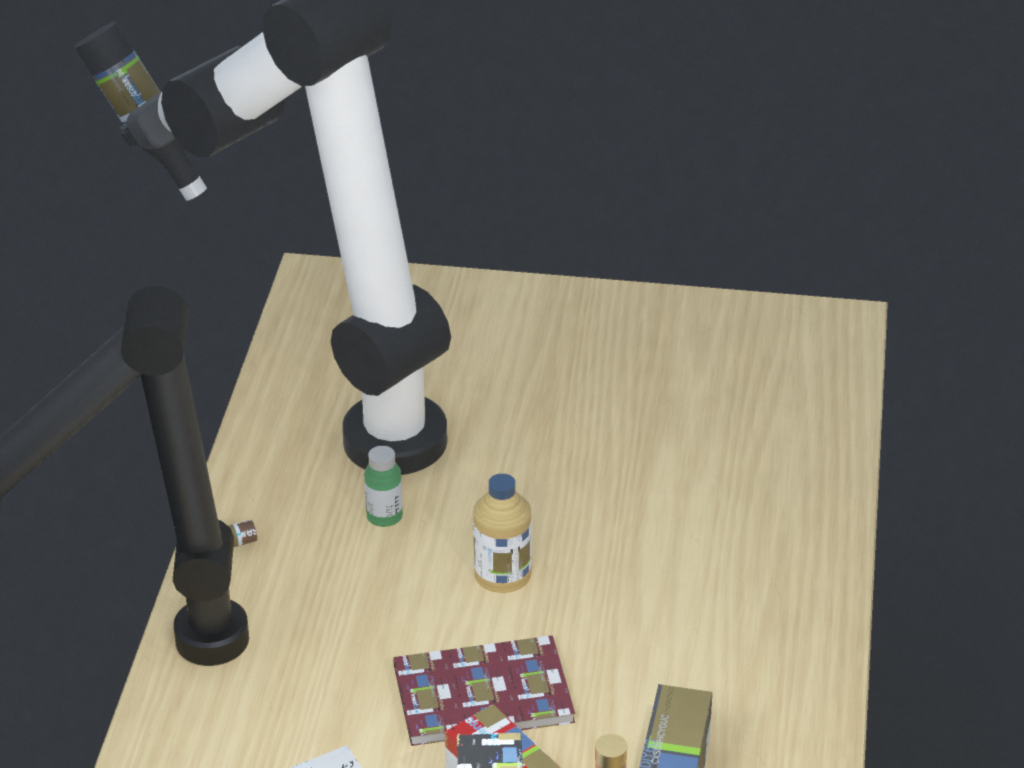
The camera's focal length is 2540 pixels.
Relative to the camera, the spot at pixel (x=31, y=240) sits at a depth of 4.46 m.
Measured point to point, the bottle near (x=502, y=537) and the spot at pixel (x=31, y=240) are 1.89 m apart.
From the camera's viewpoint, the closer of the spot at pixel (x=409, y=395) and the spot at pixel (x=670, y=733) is the spot at pixel (x=670, y=733).
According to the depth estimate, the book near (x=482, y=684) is 2.73 m from the camera.
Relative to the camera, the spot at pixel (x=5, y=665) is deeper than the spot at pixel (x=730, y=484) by 0.63 m.
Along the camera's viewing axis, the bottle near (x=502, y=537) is 2.81 m out.
